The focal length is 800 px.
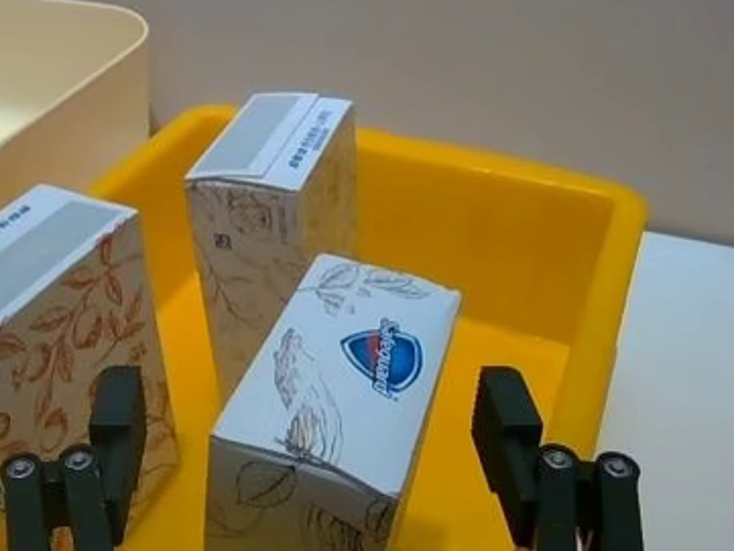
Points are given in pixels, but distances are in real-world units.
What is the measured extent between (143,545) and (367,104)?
9.82 inches

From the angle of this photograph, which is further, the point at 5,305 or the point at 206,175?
the point at 206,175

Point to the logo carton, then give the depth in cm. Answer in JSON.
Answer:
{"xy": [332, 383], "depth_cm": 15.3}

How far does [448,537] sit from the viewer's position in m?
0.25

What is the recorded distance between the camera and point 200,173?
220 mm

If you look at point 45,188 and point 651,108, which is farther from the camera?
point 651,108

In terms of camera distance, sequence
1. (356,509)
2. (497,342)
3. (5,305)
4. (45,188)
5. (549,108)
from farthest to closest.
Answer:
(549,108)
(497,342)
(45,188)
(5,305)
(356,509)

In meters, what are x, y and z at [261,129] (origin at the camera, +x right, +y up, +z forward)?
(-0.032, 0.045, 0.240)

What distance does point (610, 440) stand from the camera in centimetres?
29.1

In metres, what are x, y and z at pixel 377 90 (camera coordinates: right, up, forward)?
(0.005, 0.093, 0.402)

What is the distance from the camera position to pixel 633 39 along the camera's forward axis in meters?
0.35

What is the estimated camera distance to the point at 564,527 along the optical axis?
0.470 ft

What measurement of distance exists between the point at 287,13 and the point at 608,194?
0.19m

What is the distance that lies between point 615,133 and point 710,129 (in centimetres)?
3.9

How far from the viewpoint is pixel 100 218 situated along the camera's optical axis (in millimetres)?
196

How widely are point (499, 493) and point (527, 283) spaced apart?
159 millimetres

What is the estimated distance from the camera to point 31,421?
0.18m

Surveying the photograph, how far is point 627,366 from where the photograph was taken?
321 millimetres
